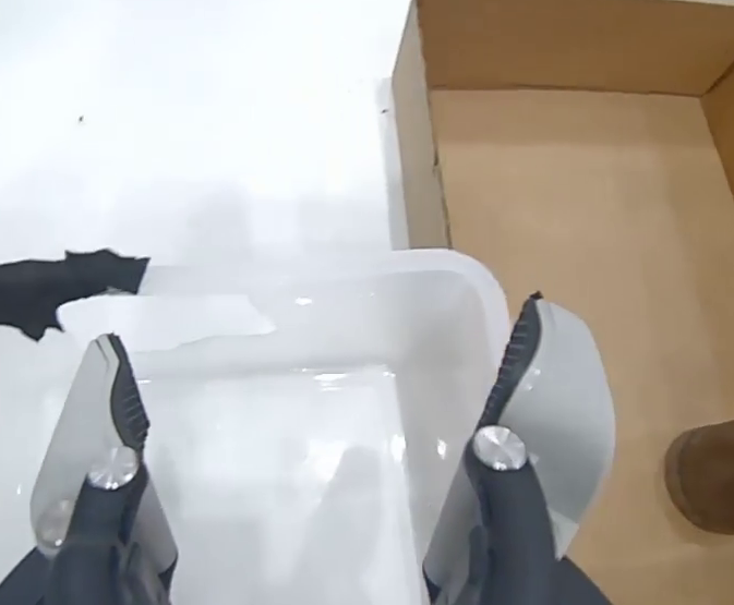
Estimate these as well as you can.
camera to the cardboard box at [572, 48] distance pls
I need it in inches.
Approximately 12.2 in
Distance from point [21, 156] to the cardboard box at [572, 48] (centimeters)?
Approximately 31.9 cm
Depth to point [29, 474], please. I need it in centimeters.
Approximately 21.8 cm
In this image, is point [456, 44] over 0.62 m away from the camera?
No
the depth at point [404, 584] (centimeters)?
Approximately 22.6 cm
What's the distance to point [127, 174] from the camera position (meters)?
Approximately 0.283 m
